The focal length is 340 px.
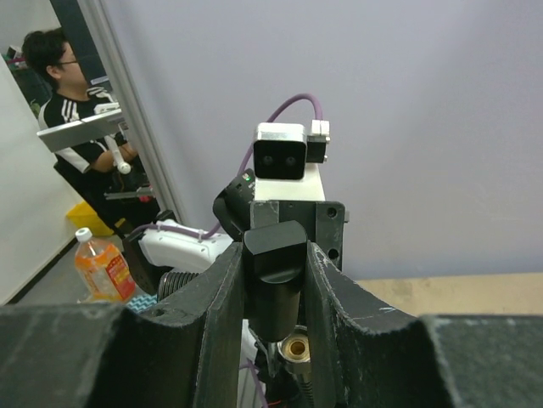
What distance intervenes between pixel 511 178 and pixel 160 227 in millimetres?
641

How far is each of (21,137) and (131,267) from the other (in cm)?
239.0

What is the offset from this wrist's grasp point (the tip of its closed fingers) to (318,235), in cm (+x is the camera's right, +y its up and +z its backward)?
(3.1, -0.2, -9.7)

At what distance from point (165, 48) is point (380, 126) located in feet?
1.35

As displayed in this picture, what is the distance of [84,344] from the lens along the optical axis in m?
0.03

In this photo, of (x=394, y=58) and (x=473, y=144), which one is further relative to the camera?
(x=473, y=144)

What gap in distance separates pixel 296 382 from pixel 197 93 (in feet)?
1.71

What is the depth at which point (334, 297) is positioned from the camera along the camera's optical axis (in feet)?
0.28

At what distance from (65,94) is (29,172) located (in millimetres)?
1323

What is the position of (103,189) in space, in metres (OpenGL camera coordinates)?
(-0.820, 0.094, -1.551)

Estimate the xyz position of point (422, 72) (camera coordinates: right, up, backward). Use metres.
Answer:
(0.241, 0.229, -0.555)

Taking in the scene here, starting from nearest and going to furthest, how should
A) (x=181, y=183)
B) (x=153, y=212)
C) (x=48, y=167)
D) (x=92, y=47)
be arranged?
(x=181, y=183)
(x=92, y=47)
(x=153, y=212)
(x=48, y=167)

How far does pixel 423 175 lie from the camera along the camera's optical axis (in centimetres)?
65.0

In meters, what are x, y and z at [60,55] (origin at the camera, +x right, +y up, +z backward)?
(-0.838, 0.591, -1.269)

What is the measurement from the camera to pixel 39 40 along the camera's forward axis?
1276mm

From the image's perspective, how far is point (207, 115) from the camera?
2.098 feet

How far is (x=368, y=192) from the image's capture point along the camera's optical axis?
68.4cm

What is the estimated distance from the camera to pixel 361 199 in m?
0.69

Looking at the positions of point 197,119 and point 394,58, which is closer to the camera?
point 394,58

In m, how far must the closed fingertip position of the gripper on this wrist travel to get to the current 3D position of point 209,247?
0.31

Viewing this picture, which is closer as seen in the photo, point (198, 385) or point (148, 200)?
point (198, 385)

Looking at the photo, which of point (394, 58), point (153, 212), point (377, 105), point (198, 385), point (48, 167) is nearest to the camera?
point (198, 385)

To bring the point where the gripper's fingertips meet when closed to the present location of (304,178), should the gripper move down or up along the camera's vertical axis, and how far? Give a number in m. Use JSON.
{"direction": "up", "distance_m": 0.044}

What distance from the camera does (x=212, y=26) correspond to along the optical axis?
21.97 inches

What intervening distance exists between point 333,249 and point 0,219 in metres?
2.60

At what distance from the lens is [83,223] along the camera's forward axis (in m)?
2.63

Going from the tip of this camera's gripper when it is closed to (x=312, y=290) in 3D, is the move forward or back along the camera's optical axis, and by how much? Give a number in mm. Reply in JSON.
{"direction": "back", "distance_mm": 58}
